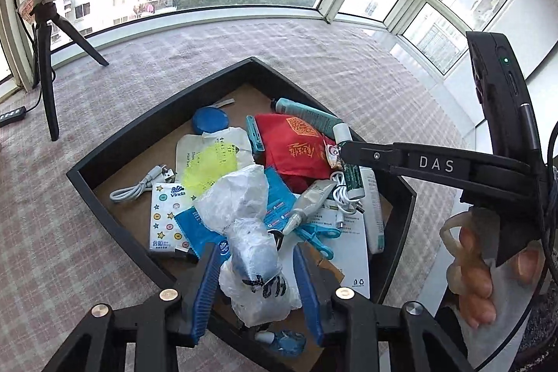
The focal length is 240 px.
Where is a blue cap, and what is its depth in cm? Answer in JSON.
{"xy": [210, 120], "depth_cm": 30.3}
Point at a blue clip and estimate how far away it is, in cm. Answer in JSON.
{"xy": [307, 231], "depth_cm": 23.8}
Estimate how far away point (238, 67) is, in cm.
32.8
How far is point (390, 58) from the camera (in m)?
0.732
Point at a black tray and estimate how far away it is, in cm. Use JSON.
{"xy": [171, 113], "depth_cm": 27.3}
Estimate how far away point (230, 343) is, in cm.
16.7
